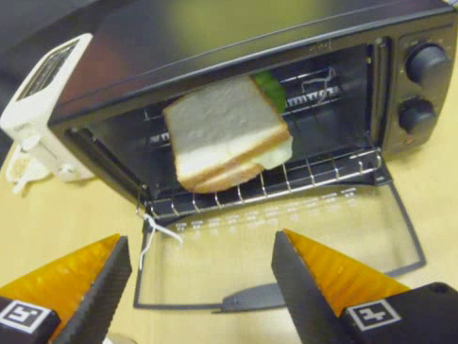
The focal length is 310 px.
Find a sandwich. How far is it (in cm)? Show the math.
Pixel: (230, 139)
Edges: (171, 146), (285, 121)
Span in pixels = √((285 − 171)² + (146 − 121)²) = 117 px
Actual span ≈ 9.5 cm
Distance = focal length × actual span ÷ span in pixels = 310 × 9.5 ÷ 117 = 25.2 cm
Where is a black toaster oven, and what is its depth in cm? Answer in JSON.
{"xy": [306, 16], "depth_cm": 17.6}
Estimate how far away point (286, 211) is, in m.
0.276
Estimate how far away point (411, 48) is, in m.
0.161
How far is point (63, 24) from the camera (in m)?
0.558
